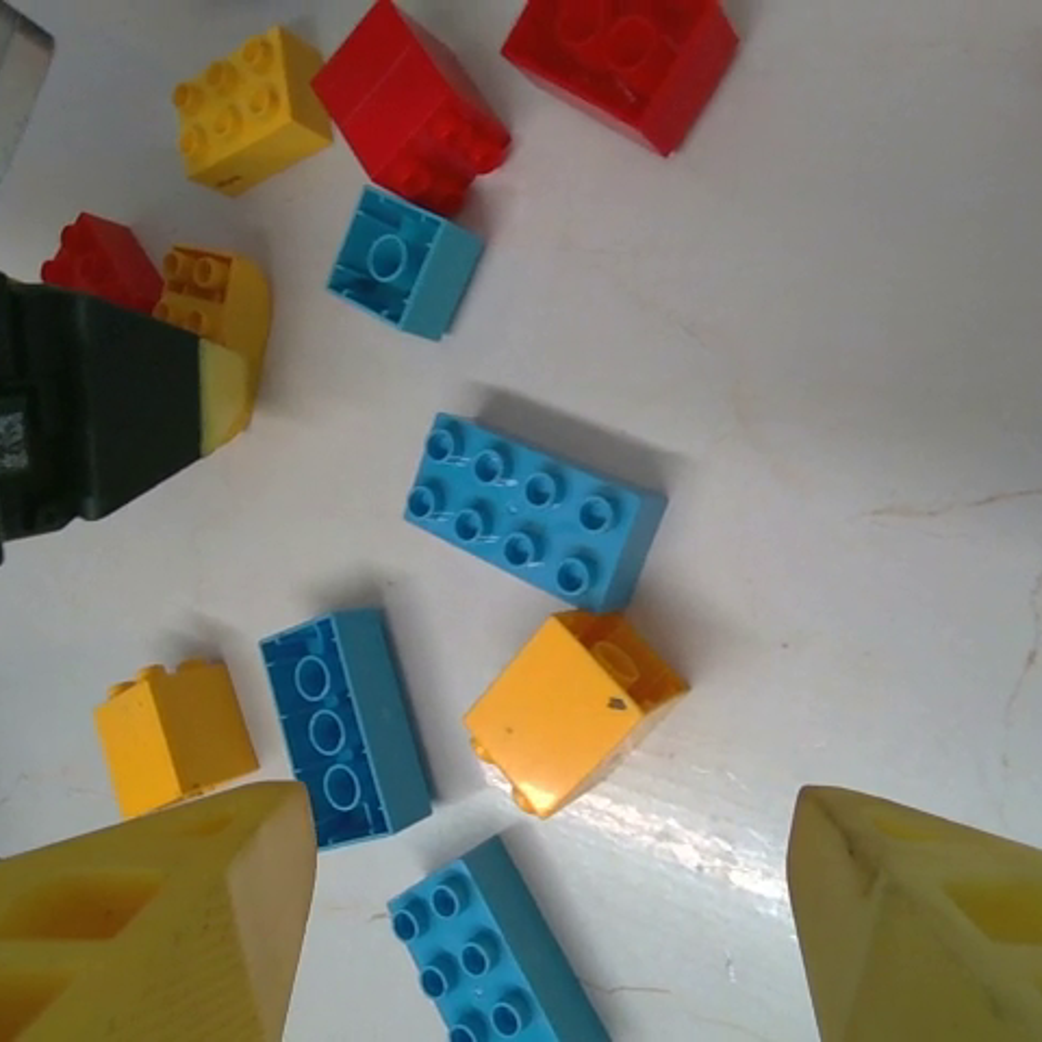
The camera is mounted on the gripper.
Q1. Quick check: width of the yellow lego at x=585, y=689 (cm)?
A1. About 3 cm, judging by the image.

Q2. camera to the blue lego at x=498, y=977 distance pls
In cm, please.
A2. 22 cm from the camera.

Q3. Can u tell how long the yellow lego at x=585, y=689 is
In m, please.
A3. 0.05 m or so.

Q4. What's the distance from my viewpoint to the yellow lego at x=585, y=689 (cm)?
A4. The depth is 19 cm.

